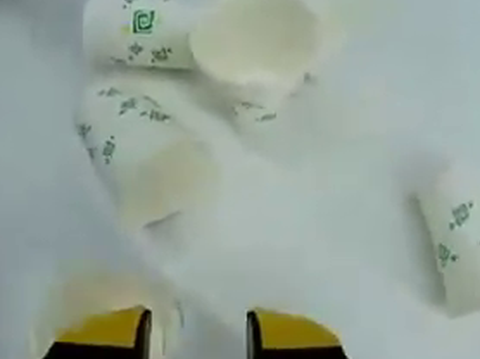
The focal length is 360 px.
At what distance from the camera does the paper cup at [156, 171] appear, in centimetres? Roughly 20.6 centimetres.
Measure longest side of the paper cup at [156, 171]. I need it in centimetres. Looks like 9.3 centimetres.
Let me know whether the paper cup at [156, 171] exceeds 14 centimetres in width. no
